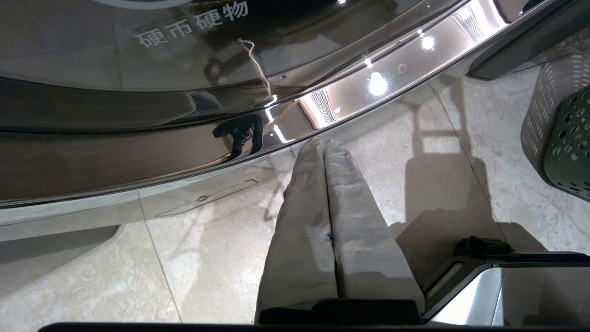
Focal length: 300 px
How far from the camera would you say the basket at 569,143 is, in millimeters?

roughly 569 millimeters

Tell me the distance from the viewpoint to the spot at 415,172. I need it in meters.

roughly 0.64 meters

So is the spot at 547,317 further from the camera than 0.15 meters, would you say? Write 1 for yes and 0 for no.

1

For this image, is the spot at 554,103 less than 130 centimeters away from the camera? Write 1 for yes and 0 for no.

1

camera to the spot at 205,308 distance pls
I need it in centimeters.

roughly 60 centimeters

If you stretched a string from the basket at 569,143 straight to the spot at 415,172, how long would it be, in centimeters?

roughly 28 centimeters

